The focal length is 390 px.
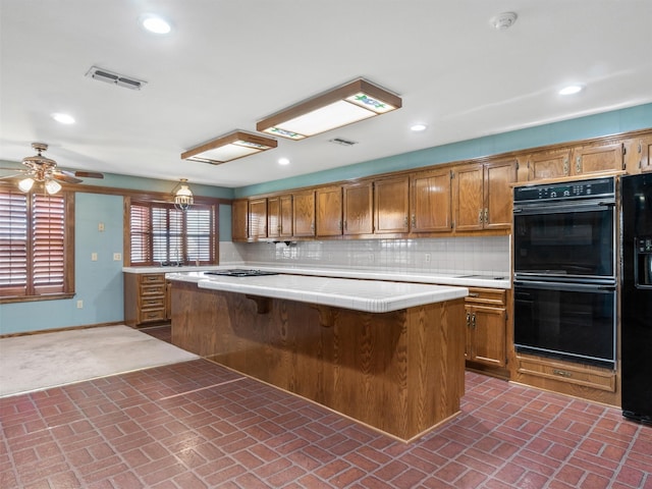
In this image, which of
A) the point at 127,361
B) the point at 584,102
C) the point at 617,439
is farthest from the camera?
the point at 127,361

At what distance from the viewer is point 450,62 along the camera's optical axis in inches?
99.3

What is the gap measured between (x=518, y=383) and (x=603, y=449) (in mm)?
1159

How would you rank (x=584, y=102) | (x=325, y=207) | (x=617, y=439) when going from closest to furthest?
(x=617, y=439)
(x=584, y=102)
(x=325, y=207)

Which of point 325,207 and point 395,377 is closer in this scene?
point 395,377

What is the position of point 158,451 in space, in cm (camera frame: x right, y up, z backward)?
(-102, -126, -238)

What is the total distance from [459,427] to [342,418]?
0.81m

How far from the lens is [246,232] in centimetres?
739

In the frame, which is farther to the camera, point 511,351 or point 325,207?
point 325,207

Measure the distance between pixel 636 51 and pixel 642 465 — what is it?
7.98ft

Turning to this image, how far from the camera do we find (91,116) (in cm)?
352

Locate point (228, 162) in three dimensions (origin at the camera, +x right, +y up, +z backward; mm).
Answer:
(-1324, 1116, -5316)

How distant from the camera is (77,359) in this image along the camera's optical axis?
4336 mm

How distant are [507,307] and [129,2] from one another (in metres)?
3.61

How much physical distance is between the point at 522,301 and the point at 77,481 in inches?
136

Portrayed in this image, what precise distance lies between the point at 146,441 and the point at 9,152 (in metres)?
4.36

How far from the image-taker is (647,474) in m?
2.14

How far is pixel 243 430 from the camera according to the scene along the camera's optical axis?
2652 millimetres

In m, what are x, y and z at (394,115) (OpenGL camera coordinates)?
(0.62, 1.16, -3.52)

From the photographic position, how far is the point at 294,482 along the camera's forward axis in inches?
81.0

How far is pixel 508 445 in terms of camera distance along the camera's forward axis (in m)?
2.46

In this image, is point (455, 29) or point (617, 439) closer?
point (455, 29)

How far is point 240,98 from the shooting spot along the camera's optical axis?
3.11m
